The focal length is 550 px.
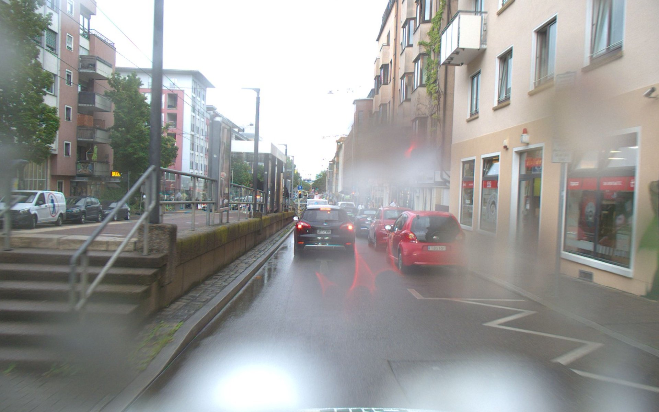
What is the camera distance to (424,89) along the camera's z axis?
2950cm

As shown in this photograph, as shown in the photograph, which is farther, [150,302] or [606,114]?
[606,114]

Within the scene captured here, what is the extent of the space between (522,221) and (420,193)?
46.7ft

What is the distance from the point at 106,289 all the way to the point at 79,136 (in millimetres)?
46095

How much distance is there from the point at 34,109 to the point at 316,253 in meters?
23.9

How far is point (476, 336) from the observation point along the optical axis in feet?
22.4

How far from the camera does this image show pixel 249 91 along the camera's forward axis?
18.1 meters

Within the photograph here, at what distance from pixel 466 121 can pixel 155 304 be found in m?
17.3

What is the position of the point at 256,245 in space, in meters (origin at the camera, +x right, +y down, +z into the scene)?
(-2.46, 1.27, 17.38)

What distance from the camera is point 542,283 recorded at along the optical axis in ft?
36.8

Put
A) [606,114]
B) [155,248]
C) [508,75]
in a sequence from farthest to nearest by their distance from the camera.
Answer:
[508,75] → [606,114] → [155,248]

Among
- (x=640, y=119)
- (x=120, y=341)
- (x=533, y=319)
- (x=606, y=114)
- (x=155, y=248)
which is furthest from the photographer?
(x=606, y=114)

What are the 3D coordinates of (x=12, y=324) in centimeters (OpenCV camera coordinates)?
(-314, 114, 540)

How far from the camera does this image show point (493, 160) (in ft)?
62.4

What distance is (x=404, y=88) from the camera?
3561cm

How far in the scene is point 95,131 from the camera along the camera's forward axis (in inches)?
1866

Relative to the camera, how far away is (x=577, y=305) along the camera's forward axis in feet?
29.2

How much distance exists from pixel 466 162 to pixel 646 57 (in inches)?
466

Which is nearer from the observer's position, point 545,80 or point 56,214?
point 545,80

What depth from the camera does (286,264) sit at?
1425 cm

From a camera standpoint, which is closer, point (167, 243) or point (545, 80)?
point (167, 243)

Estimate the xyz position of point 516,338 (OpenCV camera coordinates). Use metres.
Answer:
(2.18, 1.56, 6.67)

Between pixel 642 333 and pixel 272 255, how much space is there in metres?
10.7
